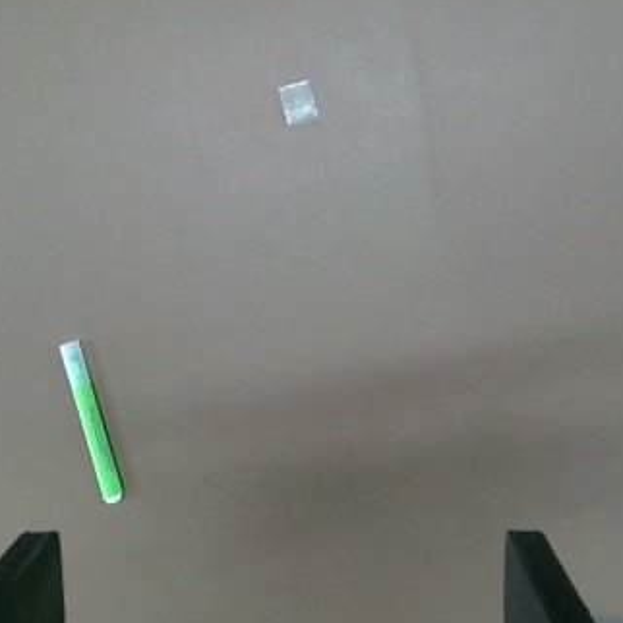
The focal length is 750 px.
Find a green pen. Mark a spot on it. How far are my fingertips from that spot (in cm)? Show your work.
Where the fingertips would meet: pixel (285, 547), depth ≈ 16.4 cm
Green pen: pixel (70, 351), depth ≈ 59.1 cm
Forward = object depth − fingertip depth = 59.1 − 16.4 = 42.7 cm
Right of the fingertips ≈ -19.7 cm
Down from the fingertips ≈ 0.7 cm
Total distance = √(forward² + right² + down²) = √(42.7² + (-19.7)² + 0.7²) = 47.0 cm
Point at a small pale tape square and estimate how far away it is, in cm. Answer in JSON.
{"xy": [295, 95], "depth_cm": 57.2}
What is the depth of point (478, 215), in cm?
57.1
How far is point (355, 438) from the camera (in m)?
0.587
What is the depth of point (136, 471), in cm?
59.7
